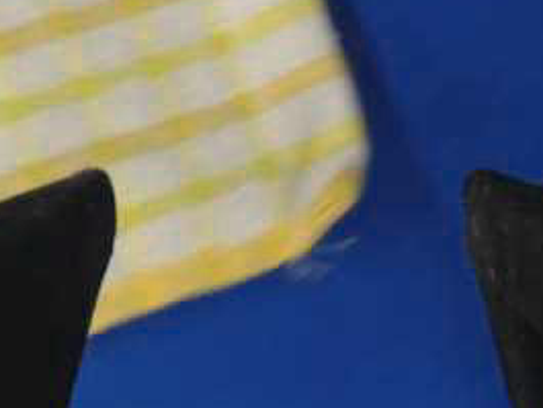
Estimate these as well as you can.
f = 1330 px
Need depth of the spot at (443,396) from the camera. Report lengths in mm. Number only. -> 237
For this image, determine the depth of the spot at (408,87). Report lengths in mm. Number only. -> 253
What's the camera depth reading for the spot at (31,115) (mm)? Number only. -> 252
